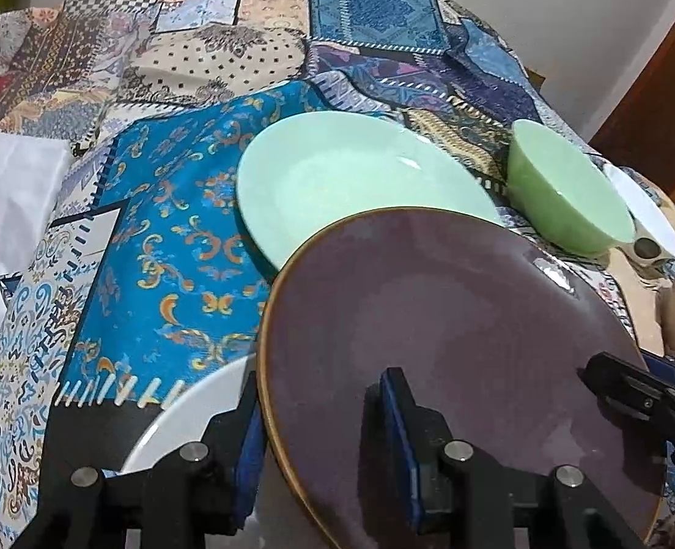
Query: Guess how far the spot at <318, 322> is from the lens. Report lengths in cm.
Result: The camera is 12.5 cm from the spot at <318, 322>.
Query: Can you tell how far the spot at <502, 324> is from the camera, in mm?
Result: Depth: 161 mm.
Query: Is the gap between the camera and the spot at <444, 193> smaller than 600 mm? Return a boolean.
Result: true
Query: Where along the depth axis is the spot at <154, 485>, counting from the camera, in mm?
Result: I'd say 64 mm.
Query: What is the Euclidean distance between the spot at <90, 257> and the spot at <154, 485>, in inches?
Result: Best guess: 7.6 in.
